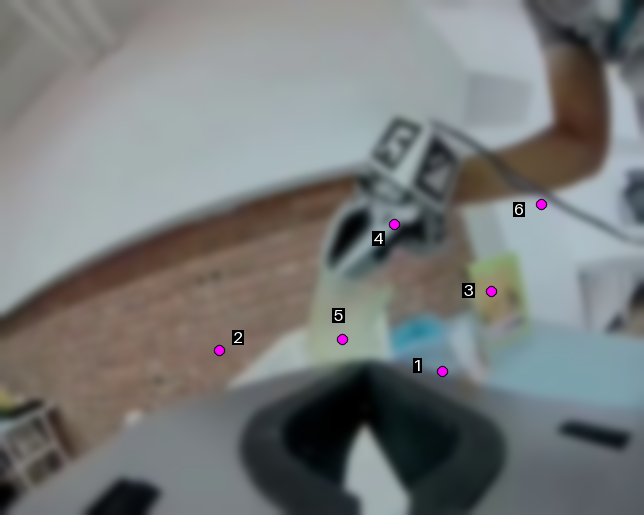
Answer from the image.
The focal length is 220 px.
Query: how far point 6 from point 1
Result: approx. 0.795m
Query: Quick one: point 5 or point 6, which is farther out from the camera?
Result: point 6
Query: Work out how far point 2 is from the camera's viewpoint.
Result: approx. 0.821m
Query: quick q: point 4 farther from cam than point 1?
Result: no
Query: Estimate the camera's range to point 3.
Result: approx. 0.454m
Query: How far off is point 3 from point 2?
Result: approx. 0.965m
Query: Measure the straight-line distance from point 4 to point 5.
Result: approx. 0.138m
